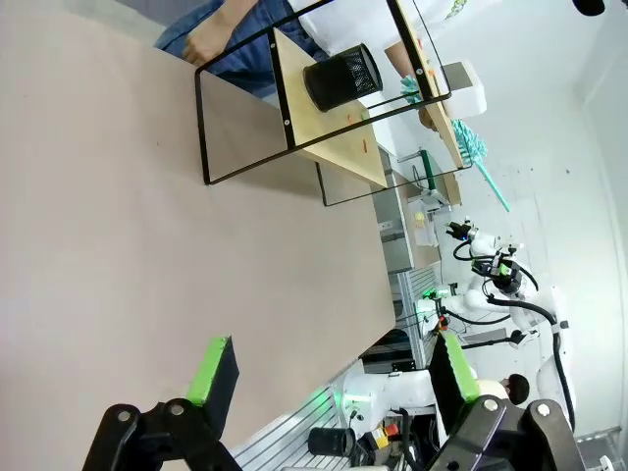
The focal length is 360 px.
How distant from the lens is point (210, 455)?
0.08 meters

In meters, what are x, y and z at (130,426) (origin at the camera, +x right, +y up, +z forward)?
(-0.052, -0.052, 0.081)

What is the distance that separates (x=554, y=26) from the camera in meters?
2.09

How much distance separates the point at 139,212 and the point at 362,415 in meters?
0.87

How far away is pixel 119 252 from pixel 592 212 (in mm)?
4035

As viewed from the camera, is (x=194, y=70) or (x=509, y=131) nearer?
(x=194, y=70)

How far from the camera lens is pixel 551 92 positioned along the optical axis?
3.05 meters

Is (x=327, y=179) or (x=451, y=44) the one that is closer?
(x=327, y=179)

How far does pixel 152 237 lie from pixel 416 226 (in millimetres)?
1994

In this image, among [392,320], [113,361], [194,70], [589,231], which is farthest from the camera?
[589,231]

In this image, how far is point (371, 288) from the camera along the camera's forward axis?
102.4cm

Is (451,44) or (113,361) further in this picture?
(451,44)

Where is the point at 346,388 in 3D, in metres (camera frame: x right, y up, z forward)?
(0.098, -0.440, 1.000)

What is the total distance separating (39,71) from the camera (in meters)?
0.28

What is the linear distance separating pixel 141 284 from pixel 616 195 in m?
4.04

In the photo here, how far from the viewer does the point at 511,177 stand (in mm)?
3378

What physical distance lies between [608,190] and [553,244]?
0.88 metres

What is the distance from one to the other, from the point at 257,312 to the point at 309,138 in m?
0.28

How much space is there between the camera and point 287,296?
0.64 metres

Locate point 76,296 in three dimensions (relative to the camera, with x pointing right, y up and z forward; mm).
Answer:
(-240, -57, 301)

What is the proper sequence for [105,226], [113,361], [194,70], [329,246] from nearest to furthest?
[113,361] → [105,226] → [194,70] → [329,246]

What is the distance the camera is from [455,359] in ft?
0.37

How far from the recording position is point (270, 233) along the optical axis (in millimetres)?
636
